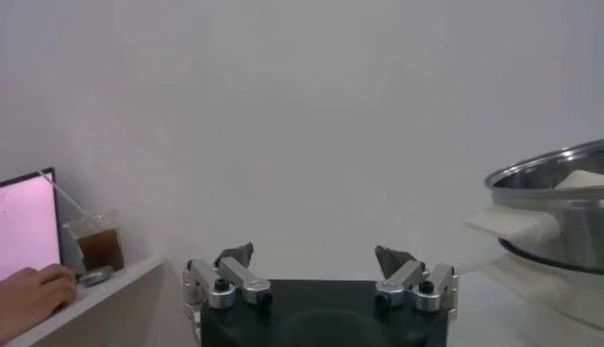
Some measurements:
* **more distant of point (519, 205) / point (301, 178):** point (301, 178)
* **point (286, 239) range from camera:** 67.5 cm
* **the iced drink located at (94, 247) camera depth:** 63.4 cm
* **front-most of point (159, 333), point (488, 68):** point (488, 68)
